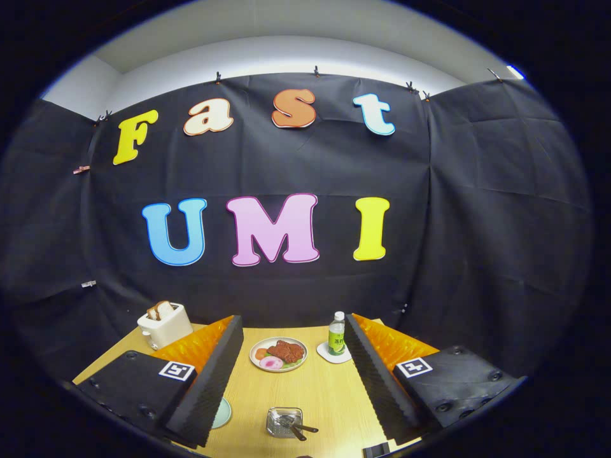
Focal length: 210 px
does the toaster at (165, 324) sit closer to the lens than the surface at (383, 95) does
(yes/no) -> Yes
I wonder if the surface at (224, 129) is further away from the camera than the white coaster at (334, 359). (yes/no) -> Yes
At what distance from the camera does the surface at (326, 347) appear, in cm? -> I'd estimate 62.7 centimetres.
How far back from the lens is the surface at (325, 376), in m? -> Somewhere near 0.481 metres.
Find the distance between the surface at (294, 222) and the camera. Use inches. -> 33.0 inches.
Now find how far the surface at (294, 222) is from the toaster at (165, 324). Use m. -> Approximately 0.688 metres.
